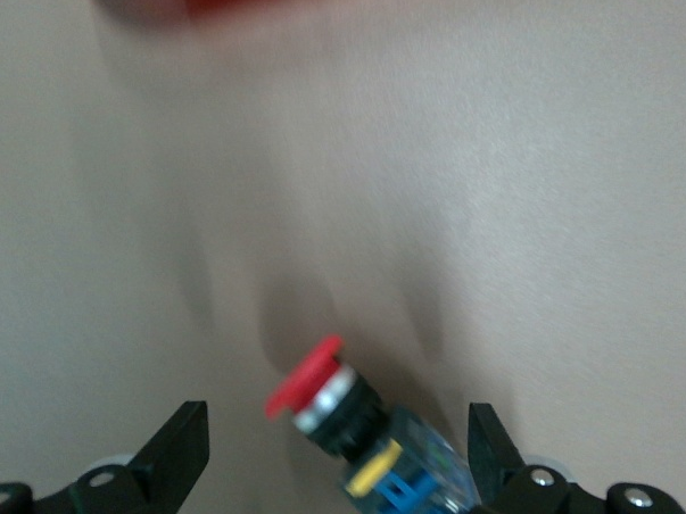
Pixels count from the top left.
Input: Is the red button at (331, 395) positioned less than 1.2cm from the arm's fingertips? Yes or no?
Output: no
